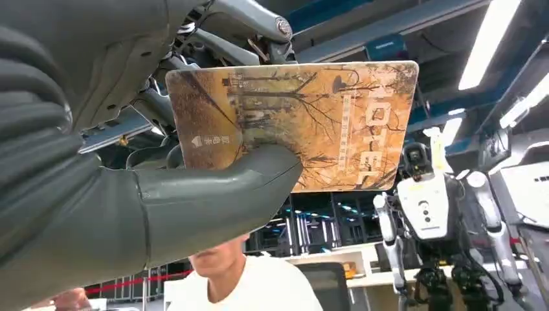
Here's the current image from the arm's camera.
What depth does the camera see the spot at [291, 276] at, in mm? Approximately 644 millimetres
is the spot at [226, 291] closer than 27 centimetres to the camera No
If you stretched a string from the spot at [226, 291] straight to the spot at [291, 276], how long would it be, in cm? Approximately 15.1 centimetres
